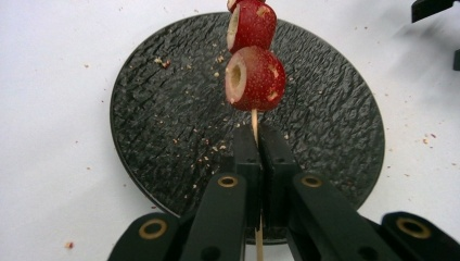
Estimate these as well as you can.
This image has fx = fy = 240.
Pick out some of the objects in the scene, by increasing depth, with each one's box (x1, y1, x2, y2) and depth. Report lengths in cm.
red fruit: [226, 46, 285, 111], 11.1 cm
red fruit: [227, 0, 277, 53], 12.3 cm
black round plate: [111, 13, 384, 215], 17.3 cm

